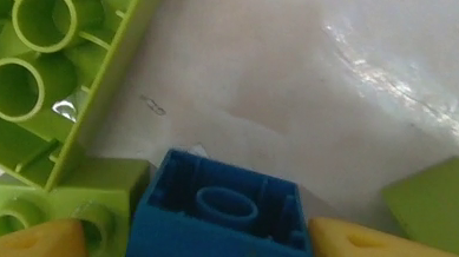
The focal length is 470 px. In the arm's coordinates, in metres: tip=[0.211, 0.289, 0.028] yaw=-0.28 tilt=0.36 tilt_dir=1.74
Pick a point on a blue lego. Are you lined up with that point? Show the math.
Blue lego: pixel (220, 255)
Spot straight below the gripper: (195, 241)
Offset right in the picture ≈ 0.005 m
Offset up in the picture ≈ 0.004 m
Picture right, in the arm's axes = (cos(yaw), sin(yaw)) = (cos(-0.28), sin(-0.28)) = (0.961, -0.276)
Picture up, in the arm's axes = (-sin(yaw), cos(yaw)) = (0.276, 0.961)
Move = offset right · picture right + offset up · picture up = 0.005 · (0.961, -0.276) + 0.004 · (0.276, 0.961) = (0.006, 0.002) m
Target = tip + move = (0.211, 0.289) + (0.006, 0.002) = (0.217, 0.291) m
Length of the move = √(0.006² + 0.002²) = 0.006 m
Lined up (within 0.02 m)? 0.006 < 0.02, so yes
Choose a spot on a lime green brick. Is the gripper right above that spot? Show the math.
Lime green brick: pixel (102, 191)
Spot straight below the gripper: (195, 241)
Offset right in the picture ≈ -0.021 m
Offset up in the picture ≈ 0.008 m
Picture right, in the arm's axes = (cos(yaw), sin(yaw)) = (cos(-0.28), sin(-0.28)) = (0.961, -0.276)
Picture up, in the arm's axes = (-sin(yaw), cos(yaw)) = (0.276, 0.961)
Move = offset right · picture right + offset up · picture up = -0.021 · (0.961, -0.276) + 0.008 · (0.276, 0.961) = (-0.018, 0.013) m
Target = tip + move = (0.211, 0.289) + (-0.018, 0.013) = (0.193, 0.302) m
Length of the move = √((-0.018)² + 0.013²) = 0.022 m
Lined up (within 0.02 m)? 0.022 ≥ 0.02, so no
